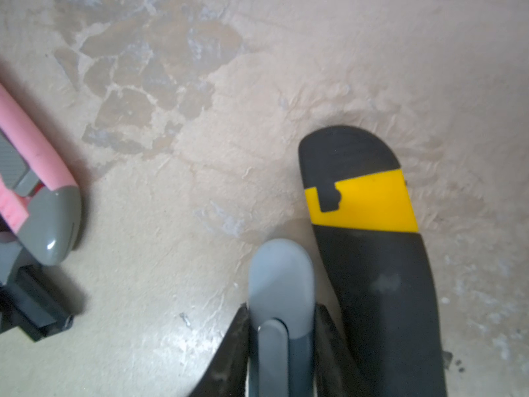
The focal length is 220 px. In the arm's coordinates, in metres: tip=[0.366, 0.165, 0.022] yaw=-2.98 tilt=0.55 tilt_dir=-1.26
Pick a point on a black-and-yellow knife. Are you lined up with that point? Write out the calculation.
Black-and-yellow knife: pixel (373, 240)
Where the gripper would land: (282, 323)
Offset right in the picture: about 0.034 m
Offset up in the picture: about 0.035 m
Picture right, in the arm's axes = (cos(yaw), sin(yaw)) = (cos(-2.98), sin(-2.98)) = (-0.987, -0.161)
Picture up, in the arm's axes = (-sin(yaw), cos(yaw)) = (0.161, -0.987)
Move = offset right * picture right + offset up * picture up = 0.034 * (-0.987, -0.161) + 0.035 * (0.161, -0.987) = (-0.028, -0.040) m
New position = tip + move = (0.366, 0.165) + (-0.028, -0.040) = (0.338, 0.125) m
Distance to move = sqrt((-0.028)^2 + (-0.040)^2) = 0.049 m
Lined up (within 0.02 m)? 0.049 >= 0.02, so no
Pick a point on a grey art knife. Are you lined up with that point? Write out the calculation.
Grey art knife: pixel (280, 271)
Where the gripper would land: (282, 323)
Offset right in the picture: about 0.000 m
Offset up in the picture: about 0.023 m
Picture right, in the arm's axes = (cos(yaw), sin(yaw)) = (cos(-2.98), sin(-2.98)) = (-0.987, -0.161)
Picture up, in the arm's axes = (-sin(yaw), cos(yaw)) = (0.161, -0.987)
Move = offset right * picture right + offset up * picture up = 0.000 * (-0.987, -0.161) + 0.023 * (0.161, -0.987) = (0.004, -0.023) m
New position = tip + move = (0.366, 0.165) + (0.004, -0.023) = (0.370, 0.142) m
Distance to move = sqrt(0.004^2 + (-0.023)^2) = 0.023 m
Lined up (within 0.02 m)? 0.023 >= 0.02, so no
